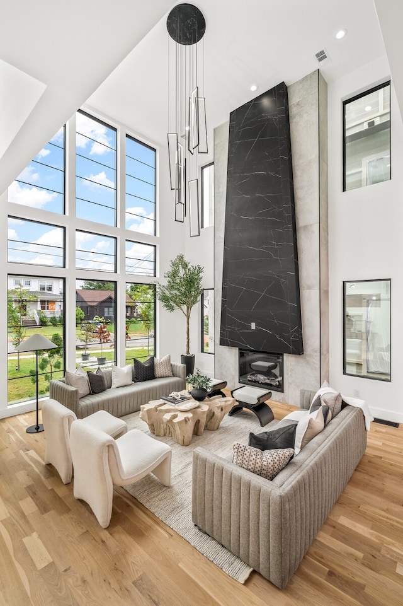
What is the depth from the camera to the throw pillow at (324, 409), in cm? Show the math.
Edges: (312, 402), (331, 419)
Actual size across the line of sight ≈ 24.6 cm
Size in the image = √((331 - 312)² + (419 - 402)²) = 25 px
Focal length ≈ 290 px
Distance = focal length · actual size / size in the image = 290 · 24.6 / 25 = 285.4 cm
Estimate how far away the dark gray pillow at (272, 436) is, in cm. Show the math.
Edges: (248, 438), (295, 435)
Actual size across the line of sight ≈ 36.3 cm
Size in the image = √((295 - 248)² + (438 - 435)²) = 47 px
Distance = focal length · actual size / size in the image = 290 · 36.3 / 47 = 224.0 cm
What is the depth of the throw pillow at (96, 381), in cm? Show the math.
Edges: (90, 371), (95, 394)
Actual size across the line of sight ≈ 35.5 cm
Size in the image = √((95 - 90)² + (394 - 371)²) = 24 px
Distance = focal length · actual size / size in the image = 290 · 35.5 / 24 = 429.0 cm
